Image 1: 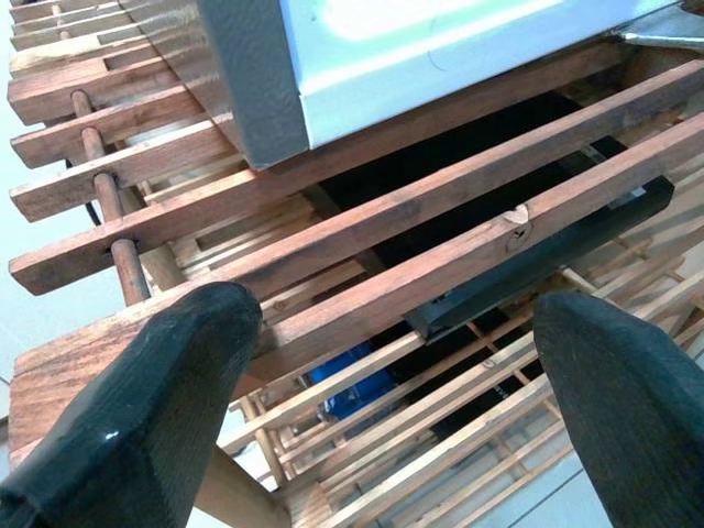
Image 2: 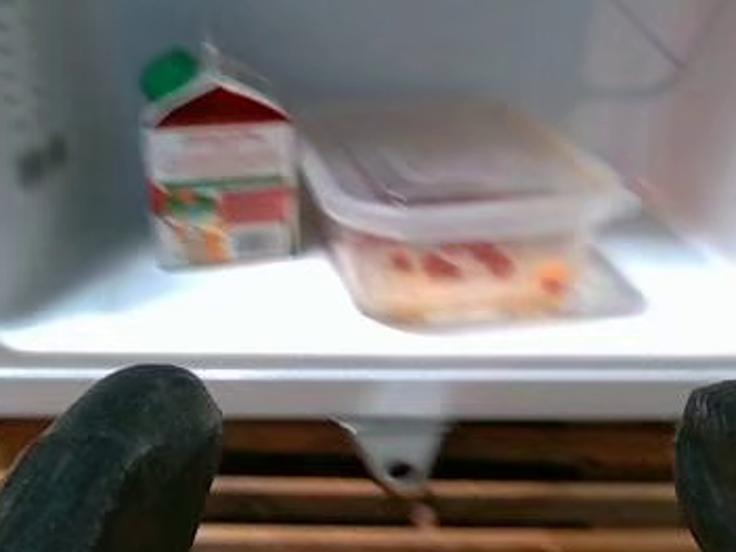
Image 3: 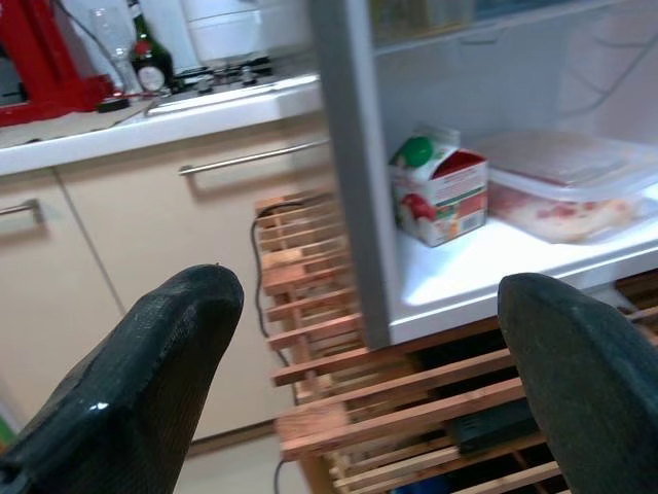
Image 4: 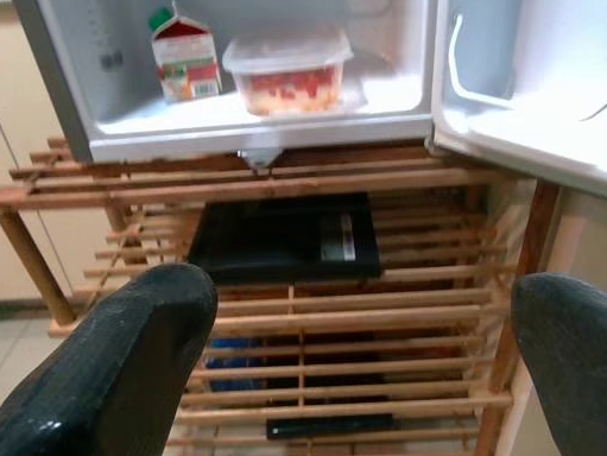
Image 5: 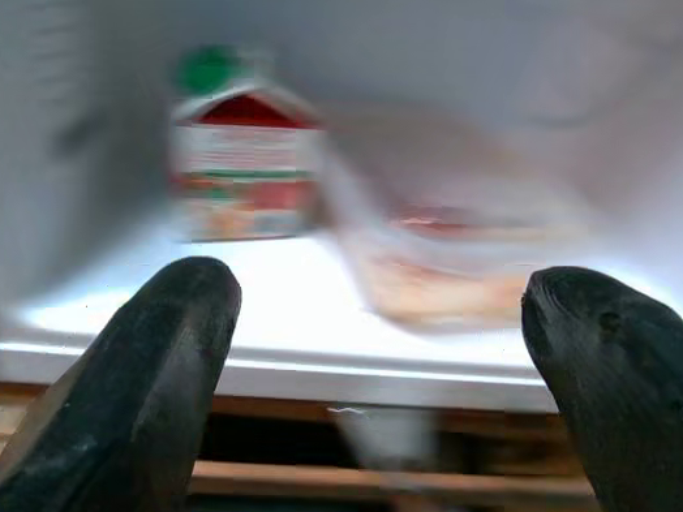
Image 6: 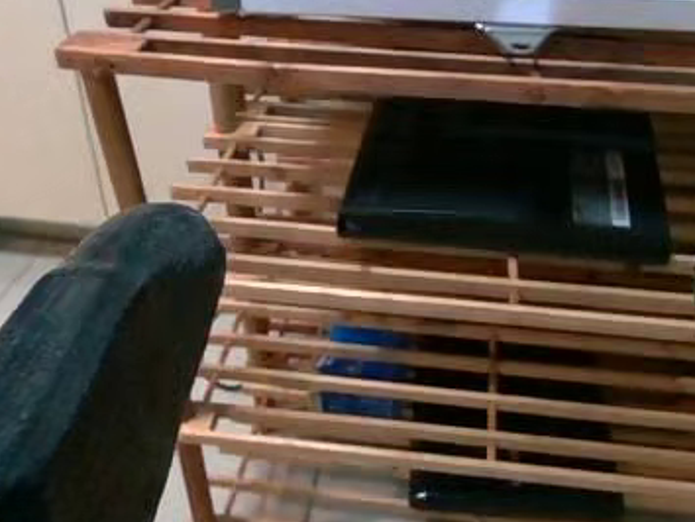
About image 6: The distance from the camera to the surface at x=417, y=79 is 47.6 cm.
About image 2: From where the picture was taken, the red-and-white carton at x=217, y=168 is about 41.2 cm away.
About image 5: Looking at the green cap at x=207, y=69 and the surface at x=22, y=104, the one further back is the green cap at x=207, y=69.
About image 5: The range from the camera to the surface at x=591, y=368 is 7.8 cm.
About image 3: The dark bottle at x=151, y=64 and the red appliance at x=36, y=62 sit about 21.9 cm from each other.
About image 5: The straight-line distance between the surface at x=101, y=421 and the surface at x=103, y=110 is 28.6 cm.
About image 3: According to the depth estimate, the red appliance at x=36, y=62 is 86.0 cm from the camera.
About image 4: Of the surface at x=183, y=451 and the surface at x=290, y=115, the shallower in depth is the surface at x=290, y=115.
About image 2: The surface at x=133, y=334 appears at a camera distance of 38.0 cm.
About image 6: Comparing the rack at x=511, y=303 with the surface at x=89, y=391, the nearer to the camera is the surface at x=89, y=391.
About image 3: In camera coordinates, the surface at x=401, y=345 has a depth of 36.6 cm.
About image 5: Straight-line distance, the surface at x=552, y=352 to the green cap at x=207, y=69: 24.4 cm.
